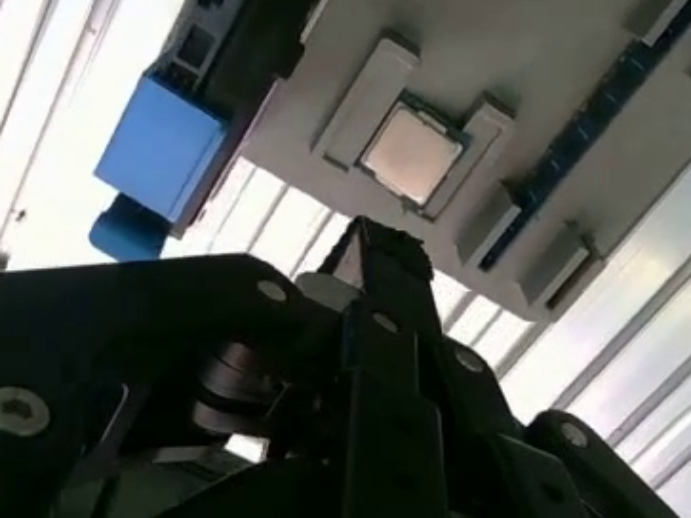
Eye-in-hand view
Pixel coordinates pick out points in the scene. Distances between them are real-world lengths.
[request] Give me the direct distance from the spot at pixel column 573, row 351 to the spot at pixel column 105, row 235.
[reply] 27.1 cm
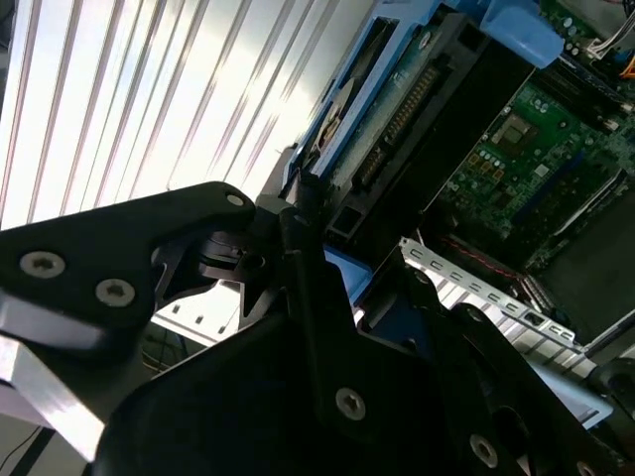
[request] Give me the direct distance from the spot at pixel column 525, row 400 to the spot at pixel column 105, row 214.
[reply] 11.0 cm
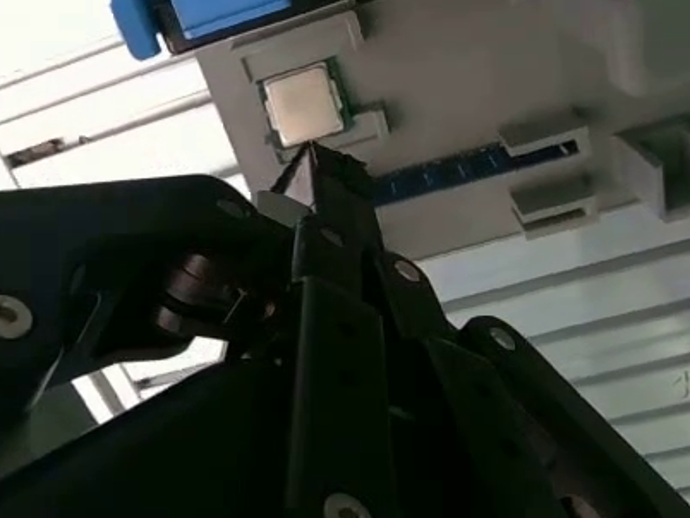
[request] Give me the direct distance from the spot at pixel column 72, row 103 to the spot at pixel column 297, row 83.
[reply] 11.3 cm
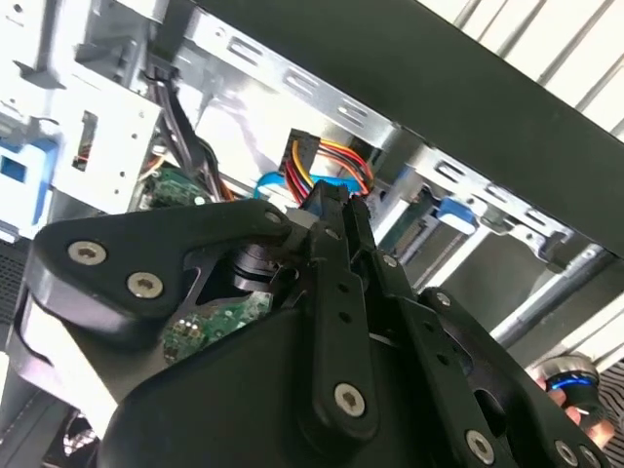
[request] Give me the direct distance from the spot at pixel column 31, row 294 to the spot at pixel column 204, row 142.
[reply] 21.5 cm
